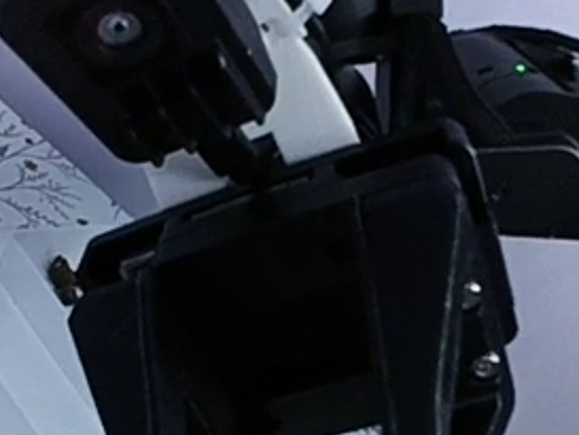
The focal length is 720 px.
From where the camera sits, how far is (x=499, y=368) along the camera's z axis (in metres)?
0.158

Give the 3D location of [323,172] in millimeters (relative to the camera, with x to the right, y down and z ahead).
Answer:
(8, -10, 168)

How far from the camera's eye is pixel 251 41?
0.434 feet

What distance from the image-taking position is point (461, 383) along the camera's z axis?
6.17 inches

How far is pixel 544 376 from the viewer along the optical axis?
67.4 centimetres

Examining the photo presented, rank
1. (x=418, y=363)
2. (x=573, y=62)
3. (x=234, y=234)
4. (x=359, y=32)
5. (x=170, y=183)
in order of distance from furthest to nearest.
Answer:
1. (x=573, y=62)
2. (x=359, y=32)
3. (x=170, y=183)
4. (x=234, y=234)
5. (x=418, y=363)

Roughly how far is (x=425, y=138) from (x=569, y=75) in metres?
0.123

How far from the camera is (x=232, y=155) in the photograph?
174mm

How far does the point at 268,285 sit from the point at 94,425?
30.3cm

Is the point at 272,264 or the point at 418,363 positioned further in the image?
the point at 272,264

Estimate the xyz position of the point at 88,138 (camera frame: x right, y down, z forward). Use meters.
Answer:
(-0.198, -0.080, 0.696)

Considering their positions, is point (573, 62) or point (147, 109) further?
point (573, 62)

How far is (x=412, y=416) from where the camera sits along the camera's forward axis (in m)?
0.116

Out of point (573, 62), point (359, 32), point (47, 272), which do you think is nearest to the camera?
point (359, 32)

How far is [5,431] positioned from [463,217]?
304 millimetres

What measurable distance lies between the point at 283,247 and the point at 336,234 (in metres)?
0.012

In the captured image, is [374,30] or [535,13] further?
[535,13]

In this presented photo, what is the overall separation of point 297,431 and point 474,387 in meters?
0.050

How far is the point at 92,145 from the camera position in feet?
2.288

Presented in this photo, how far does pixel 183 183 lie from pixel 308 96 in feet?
0.128

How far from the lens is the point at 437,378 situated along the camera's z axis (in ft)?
0.390

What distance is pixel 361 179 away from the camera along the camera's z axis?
0.510 ft

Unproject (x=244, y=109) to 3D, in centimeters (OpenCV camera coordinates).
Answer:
(-0.9, -2.1, 14.2)
